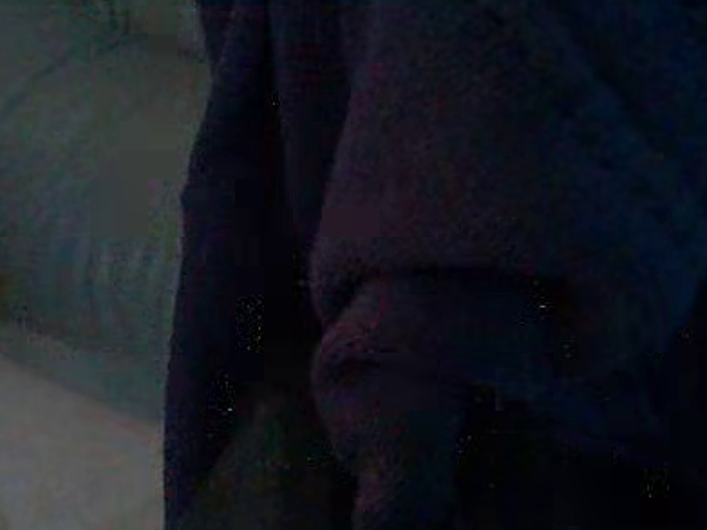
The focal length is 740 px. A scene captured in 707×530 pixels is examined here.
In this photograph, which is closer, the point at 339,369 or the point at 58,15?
the point at 339,369

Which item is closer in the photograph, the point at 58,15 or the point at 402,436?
the point at 402,436

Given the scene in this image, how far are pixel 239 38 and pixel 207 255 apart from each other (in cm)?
2.6

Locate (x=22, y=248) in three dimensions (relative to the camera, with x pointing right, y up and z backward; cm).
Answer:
(-21.6, 1.0, -46.8)

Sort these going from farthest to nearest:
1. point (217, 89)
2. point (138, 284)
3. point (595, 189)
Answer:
1. point (138, 284)
2. point (217, 89)
3. point (595, 189)

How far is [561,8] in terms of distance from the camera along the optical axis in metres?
0.056

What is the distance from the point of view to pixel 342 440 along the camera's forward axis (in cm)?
5.9

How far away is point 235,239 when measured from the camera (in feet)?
0.292

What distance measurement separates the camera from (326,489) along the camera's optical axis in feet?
0.193

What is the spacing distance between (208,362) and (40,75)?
0.465 meters

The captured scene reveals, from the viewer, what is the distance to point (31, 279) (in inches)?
18.76

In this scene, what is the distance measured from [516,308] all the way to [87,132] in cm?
46.0

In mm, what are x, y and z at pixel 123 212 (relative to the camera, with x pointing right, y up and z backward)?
(-144, 32, -454)

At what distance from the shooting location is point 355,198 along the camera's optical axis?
0.202ft

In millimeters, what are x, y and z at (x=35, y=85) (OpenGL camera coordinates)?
(-211, 118, -485)

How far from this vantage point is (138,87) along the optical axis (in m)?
0.498

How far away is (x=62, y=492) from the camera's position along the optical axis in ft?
2.432

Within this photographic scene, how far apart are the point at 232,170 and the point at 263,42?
1.5 centimetres

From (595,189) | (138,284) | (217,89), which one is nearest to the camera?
(595,189)

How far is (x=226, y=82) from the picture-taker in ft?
0.287

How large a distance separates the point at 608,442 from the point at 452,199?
0.112ft

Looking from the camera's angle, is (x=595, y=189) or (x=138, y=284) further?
(x=138, y=284)
